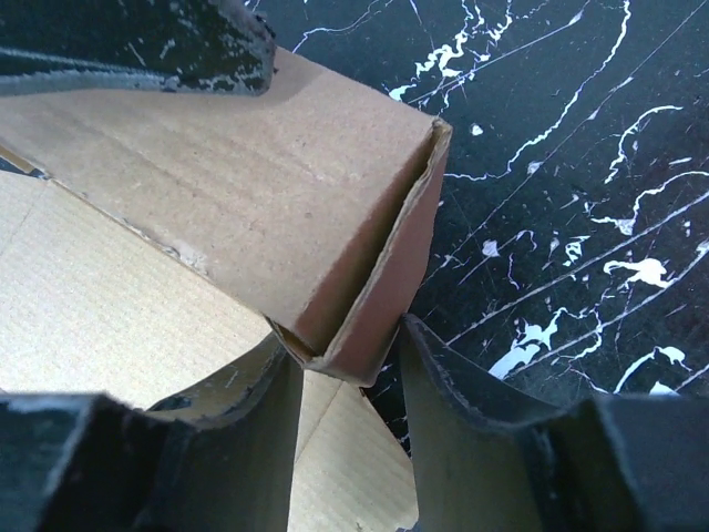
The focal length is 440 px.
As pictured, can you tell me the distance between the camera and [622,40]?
0.169m

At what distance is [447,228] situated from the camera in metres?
0.170

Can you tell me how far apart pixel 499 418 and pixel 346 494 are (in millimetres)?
116

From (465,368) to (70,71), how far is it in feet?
0.301

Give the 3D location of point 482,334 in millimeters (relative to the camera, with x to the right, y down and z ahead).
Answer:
(46, 24, 161)

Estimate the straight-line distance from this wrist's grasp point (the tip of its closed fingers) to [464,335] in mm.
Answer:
44

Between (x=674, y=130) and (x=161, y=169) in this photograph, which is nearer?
(x=161, y=169)

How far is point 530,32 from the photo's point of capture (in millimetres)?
176

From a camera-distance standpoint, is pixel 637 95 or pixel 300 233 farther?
pixel 637 95

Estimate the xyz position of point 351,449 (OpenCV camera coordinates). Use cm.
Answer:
(-0.3, 6.7, 16.2)

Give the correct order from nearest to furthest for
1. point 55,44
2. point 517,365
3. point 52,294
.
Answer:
1. point 55,44
2. point 517,365
3. point 52,294

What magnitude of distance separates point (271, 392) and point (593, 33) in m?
0.184

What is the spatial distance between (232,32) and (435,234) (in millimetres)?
116

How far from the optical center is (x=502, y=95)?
174 millimetres

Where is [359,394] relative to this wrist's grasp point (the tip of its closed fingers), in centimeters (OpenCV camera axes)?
(0.2, 2.7, 1.5)

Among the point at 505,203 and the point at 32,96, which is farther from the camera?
the point at 505,203

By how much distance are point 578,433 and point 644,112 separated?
0.564 feet

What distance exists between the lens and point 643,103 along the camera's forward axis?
16.4cm

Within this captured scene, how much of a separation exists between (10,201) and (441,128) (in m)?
0.222

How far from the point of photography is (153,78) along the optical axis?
2.86 inches

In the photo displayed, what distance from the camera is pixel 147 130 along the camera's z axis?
0.078 meters

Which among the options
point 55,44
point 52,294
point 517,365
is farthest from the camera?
point 52,294

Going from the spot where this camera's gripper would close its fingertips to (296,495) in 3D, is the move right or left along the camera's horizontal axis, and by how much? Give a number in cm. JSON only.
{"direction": "left", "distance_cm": 2.2}

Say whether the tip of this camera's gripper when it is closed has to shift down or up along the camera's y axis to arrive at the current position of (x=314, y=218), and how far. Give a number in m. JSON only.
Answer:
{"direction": "up", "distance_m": 0.028}

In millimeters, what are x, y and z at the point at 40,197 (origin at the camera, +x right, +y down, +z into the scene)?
(-152, -35, 204)

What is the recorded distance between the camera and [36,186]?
0.676ft

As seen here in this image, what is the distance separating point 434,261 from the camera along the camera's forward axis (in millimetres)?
169
